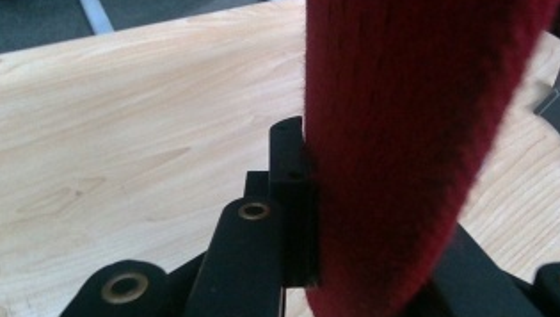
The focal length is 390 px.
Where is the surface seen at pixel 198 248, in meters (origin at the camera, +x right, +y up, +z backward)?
(-0.057, -0.063, -0.274)

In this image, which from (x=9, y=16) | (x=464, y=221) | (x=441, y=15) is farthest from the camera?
(x=9, y=16)

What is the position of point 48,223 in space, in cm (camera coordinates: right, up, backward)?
(-16.2, -4.5, -27.0)

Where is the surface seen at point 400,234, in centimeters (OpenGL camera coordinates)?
(1.9, -1.2, -6.2)

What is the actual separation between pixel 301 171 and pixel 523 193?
0.341m

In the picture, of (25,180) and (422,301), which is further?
(25,180)

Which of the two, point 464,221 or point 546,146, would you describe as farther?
point 546,146

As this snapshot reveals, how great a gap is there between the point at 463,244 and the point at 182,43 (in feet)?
1.347

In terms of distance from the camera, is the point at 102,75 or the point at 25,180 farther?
the point at 102,75

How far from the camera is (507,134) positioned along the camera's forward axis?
15.82 inches

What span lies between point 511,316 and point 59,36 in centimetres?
162.2

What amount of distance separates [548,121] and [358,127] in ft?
1.516

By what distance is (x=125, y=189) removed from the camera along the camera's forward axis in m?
0.296

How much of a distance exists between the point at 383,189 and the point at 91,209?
0.887 feet

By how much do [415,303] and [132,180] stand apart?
27.3 cm

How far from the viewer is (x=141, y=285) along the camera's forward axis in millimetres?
61

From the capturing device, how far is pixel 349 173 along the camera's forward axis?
0.070m

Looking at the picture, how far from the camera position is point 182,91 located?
1.227 feet

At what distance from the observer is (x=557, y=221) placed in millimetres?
336

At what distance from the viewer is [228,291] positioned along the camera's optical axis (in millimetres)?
57

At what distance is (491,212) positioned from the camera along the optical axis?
13.05 inches

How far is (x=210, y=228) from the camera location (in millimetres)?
285

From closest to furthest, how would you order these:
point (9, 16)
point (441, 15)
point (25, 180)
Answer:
1. point (441, 15)
2. point (25, 180)
3. point (9, 16)
